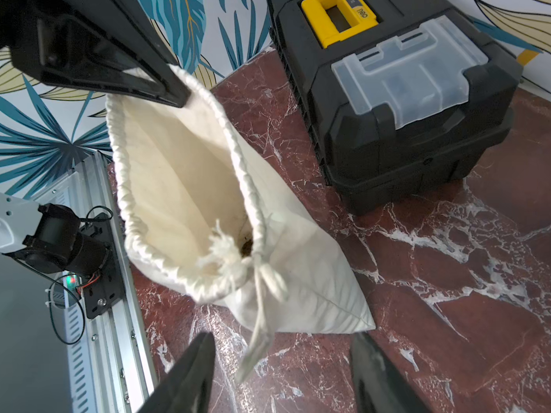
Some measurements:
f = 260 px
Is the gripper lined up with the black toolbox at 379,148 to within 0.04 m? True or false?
false
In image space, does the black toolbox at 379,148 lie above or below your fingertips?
above
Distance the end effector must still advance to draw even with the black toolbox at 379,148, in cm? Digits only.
20.3
